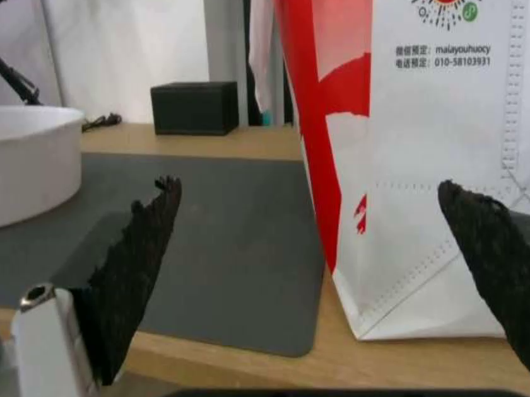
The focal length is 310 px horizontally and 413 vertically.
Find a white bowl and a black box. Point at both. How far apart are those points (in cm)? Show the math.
White bowl: at (29, 143), depth ≈ 42.9 cm
Black box: at (195, 108), depth ≈ 78.8 cm
Gap in the image plane ≈ 17.0 cm
Depth gap = 78.8 - 42.9 = 35.9 cm
Distance = √(gap in the image plane² + depth gap²) = √(17.0² + 35.9²) = 39.7 cm
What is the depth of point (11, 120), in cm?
55.9
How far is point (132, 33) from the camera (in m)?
0.912
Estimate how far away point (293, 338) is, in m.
0.271
